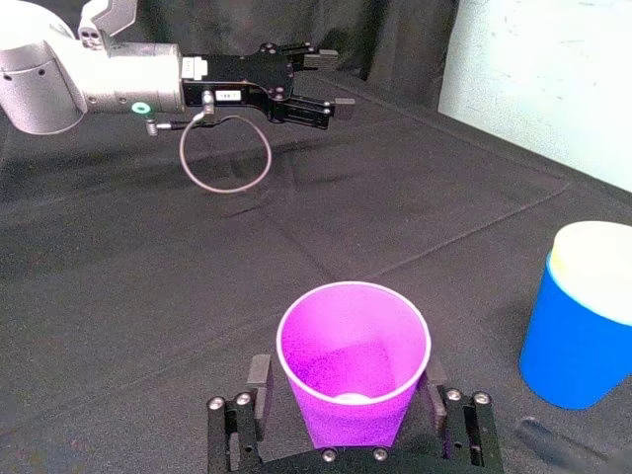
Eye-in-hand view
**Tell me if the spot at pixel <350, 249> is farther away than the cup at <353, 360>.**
yep

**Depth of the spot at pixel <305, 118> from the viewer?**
34.1 centimetres

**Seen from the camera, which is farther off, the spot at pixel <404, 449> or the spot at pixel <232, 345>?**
the spot at pixel <232, 345>

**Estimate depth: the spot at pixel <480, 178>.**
44.1 centimetres

